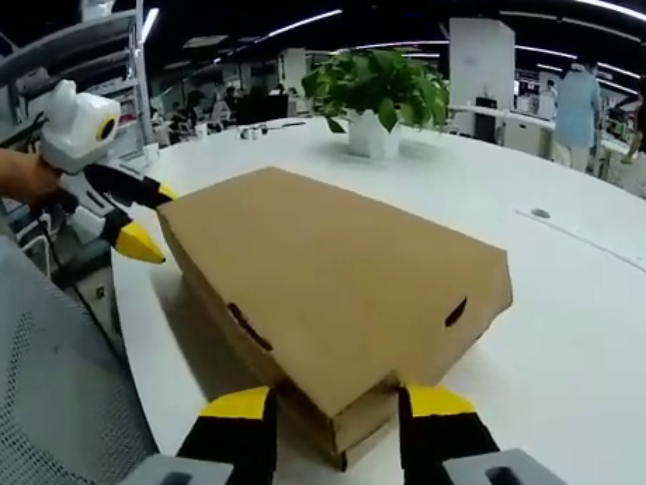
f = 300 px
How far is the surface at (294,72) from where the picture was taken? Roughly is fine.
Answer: about 584 centimeters
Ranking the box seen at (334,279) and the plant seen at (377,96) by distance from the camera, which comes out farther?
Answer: the plant
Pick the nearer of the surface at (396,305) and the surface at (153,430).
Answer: the surface at (396,305)
